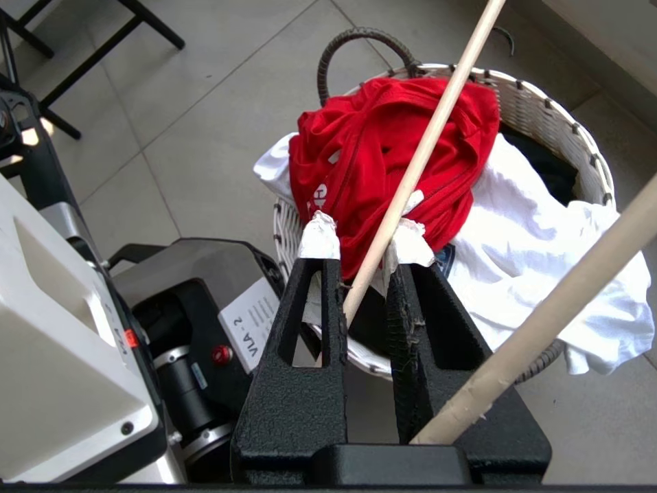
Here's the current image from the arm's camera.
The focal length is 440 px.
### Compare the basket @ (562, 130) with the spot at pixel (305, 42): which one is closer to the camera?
The basket @ (562, 130) is nearer.

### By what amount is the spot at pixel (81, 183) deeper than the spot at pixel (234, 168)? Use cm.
About 23.0cm.

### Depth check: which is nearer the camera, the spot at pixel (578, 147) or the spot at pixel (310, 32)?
The spot at pixel (578, 147) is the nearer one.

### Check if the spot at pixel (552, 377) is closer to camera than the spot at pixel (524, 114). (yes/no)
No.

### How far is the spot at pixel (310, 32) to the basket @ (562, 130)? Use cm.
Looks like 78.2cm.

